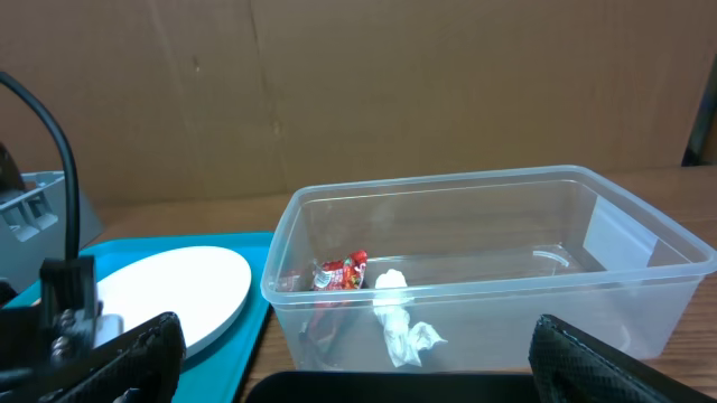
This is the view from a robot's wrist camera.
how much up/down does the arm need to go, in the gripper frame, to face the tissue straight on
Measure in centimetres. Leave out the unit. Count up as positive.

-14.4

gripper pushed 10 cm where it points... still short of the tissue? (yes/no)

yes

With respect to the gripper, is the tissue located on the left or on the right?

right

